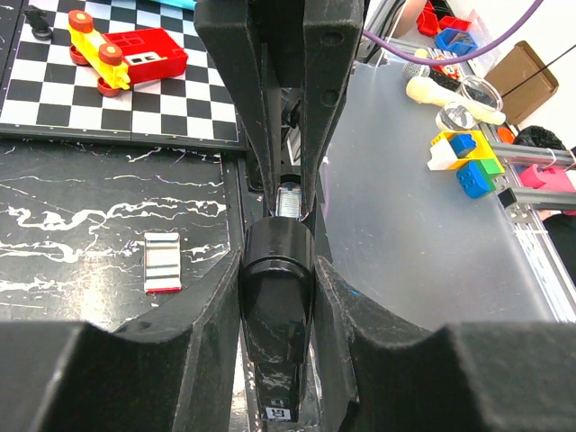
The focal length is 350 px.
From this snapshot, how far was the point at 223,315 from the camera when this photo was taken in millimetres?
82

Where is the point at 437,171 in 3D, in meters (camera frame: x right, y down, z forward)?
(0.287, -0.087, 0.644)

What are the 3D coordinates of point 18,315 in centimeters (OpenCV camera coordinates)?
(-26.1, 9.6, 34.5)

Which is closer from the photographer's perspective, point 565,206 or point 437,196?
point 437,196

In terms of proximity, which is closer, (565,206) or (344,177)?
(344,177)

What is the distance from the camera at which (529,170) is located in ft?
2.36

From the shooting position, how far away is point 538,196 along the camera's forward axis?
26.69 inches

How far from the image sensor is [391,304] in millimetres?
485

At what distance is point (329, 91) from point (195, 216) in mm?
326

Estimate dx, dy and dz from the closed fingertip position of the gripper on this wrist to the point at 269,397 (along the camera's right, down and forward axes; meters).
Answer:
(-0.003, 0.059, 0.002)

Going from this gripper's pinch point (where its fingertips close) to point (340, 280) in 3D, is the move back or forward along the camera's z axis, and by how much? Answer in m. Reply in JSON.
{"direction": "back", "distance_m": 0.037}

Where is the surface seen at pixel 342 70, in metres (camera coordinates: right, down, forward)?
(0.026, -0.063, 0.148)

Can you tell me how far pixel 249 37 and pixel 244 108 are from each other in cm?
3.9

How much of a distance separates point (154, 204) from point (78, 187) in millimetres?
90

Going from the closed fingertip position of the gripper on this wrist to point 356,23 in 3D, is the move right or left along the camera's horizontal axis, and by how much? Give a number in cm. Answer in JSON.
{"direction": "right", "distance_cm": 2.9}

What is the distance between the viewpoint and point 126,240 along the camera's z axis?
41.1cm

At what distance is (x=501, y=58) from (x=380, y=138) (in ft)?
7.48

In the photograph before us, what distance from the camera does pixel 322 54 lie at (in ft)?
0.46

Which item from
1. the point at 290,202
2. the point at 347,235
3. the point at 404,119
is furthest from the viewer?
the point at 404,119

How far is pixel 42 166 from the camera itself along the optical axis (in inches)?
16.57

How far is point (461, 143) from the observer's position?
0.64 m

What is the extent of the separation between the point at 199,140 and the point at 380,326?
454 mm

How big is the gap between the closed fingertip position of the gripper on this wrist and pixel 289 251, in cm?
2.9

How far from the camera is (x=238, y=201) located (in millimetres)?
485

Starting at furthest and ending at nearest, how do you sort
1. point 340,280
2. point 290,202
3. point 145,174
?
point 145,174, point 290,202, point 340,280

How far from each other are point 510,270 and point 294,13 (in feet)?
2.01

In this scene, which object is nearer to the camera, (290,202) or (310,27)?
(310,27)
